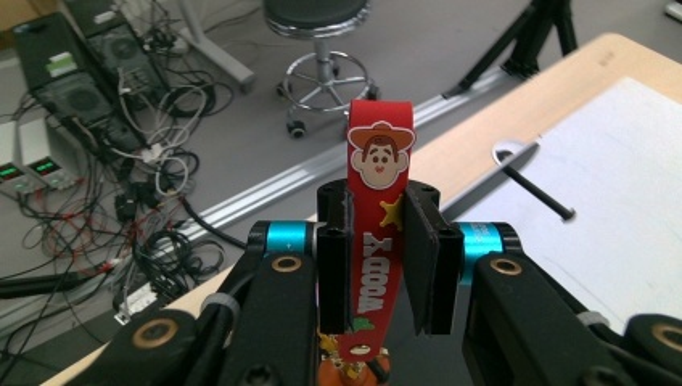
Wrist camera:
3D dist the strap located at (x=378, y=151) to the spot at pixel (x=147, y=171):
135.2 cm.
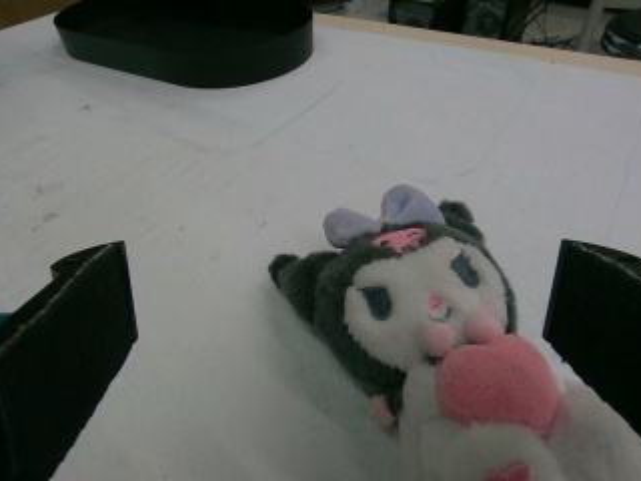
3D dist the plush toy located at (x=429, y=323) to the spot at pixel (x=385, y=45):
35.2 cm.
